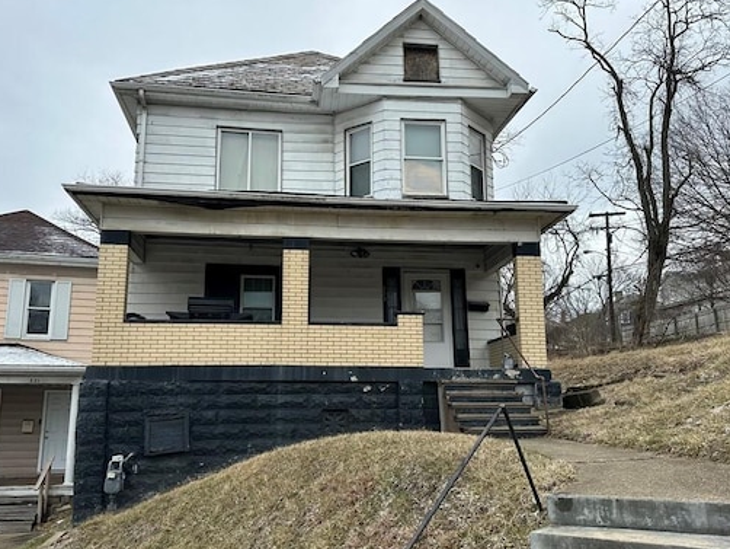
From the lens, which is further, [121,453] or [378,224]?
[378,224]

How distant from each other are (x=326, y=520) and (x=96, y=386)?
4896mm

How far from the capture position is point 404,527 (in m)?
4.74

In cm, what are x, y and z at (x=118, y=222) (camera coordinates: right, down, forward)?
(-384, -81, 943)

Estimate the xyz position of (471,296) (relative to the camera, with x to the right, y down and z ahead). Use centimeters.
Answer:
(216, 44, 1235)

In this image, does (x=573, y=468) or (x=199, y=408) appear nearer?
(x=573, y=468)

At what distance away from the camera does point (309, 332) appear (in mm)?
9483

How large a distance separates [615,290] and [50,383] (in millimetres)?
29271

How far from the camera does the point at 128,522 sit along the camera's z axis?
291 inches

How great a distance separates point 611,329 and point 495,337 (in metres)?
14.6

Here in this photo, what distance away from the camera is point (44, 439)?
48.4 feet

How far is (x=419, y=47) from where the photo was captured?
12277mm

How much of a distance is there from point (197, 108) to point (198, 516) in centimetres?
808

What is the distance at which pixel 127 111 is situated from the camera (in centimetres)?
1238

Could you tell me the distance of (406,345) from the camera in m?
9.64

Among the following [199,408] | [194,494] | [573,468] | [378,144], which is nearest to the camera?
[573,468]

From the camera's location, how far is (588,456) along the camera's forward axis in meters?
6.36

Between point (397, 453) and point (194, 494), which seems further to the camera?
point (194, 494)

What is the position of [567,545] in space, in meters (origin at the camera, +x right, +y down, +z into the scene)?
(1.31, 1.75, 3.91)

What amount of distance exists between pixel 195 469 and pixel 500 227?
6189mm

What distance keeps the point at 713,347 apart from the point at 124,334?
10908 millimetres

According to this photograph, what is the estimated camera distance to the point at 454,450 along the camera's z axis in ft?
19.3

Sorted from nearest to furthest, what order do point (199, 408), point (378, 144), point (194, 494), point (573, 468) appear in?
point (573, 468) < point (194, 494) < point (199, 408) < point (378, 144)
